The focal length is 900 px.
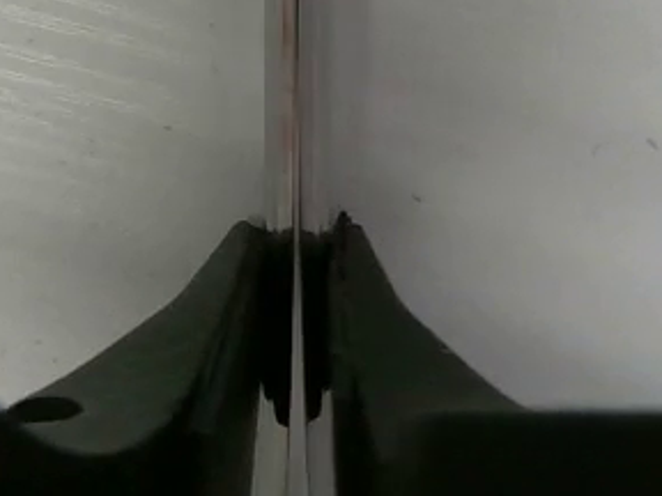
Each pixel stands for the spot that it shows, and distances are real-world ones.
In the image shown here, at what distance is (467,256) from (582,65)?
1.47 inches

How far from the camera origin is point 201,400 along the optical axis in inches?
3.18

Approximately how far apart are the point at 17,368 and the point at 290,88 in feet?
0.23

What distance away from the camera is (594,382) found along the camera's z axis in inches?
6.61

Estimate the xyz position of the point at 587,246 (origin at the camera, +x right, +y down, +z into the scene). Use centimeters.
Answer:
(4.4, 0.0, 15.5)

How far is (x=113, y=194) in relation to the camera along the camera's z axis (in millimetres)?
145

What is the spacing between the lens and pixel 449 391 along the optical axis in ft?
0.27

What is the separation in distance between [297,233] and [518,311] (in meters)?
0.04

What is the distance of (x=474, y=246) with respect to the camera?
6.05 inches

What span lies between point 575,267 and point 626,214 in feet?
0.04

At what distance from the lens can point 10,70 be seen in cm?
13.5

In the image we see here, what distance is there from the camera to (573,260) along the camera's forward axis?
15.6 centimetres

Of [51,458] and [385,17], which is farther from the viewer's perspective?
[385,17]

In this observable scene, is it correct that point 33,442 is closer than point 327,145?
Yes

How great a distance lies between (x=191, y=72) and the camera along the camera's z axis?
0.14 m

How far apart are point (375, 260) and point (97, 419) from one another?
0.06m

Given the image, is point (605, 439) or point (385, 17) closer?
point (605, 439)

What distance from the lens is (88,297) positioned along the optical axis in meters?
0.15

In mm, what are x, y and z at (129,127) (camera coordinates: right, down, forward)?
(-32, -19, 140)

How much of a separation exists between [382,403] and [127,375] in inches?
0.97

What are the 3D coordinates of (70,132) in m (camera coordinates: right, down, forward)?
(-0.041, -0.018, 0.140)
